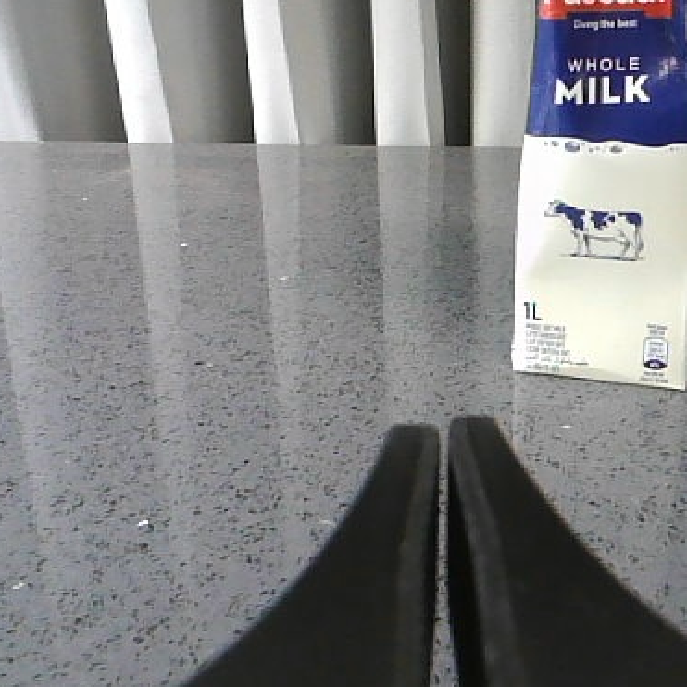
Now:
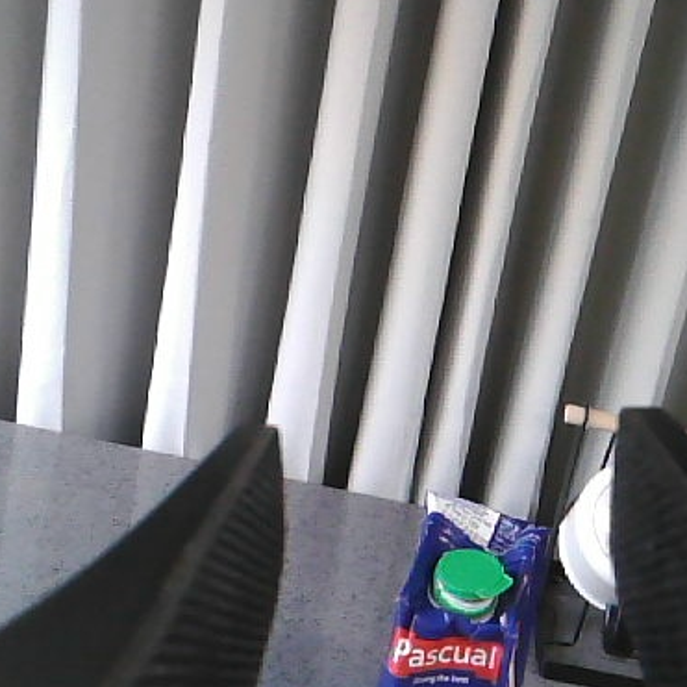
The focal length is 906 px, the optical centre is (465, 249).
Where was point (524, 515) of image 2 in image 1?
hidden
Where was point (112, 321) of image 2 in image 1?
[195, 16]
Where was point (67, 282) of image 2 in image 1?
out of view
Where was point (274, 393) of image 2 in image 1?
[377, 56]
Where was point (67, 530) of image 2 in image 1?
[195, 190]
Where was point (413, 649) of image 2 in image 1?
out of view
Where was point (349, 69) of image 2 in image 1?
out of view
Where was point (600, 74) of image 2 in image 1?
out of view
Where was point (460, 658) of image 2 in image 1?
out of view
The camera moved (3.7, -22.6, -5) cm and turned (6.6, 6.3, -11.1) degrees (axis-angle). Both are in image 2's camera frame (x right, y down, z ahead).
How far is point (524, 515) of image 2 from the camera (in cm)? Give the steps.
Same point in image 1: hidden, so can't triangulate
Estimated depth ≈ 84.0 cm
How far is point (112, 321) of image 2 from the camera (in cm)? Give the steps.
Same point in image 1: (195, 16)
Lens distortion: small
With the camera's turn undone = (195, 16) rotated by (-6.6, -6.3, 11.1) degrees = (133, 60)
Shift in y = 60 − 321 = -261 px
Pixels from centre = 60 − 249 = -189 px
Depth = (focal length × move down − pixels from centre × move ahead) ÷ shift = (906 × (-22.6) − (-189) × (-5)) ÷ (-261) = (-20475.6 − 945) ÷ (-261) = -21420.6 ÷ (-261) = 82.1 cm
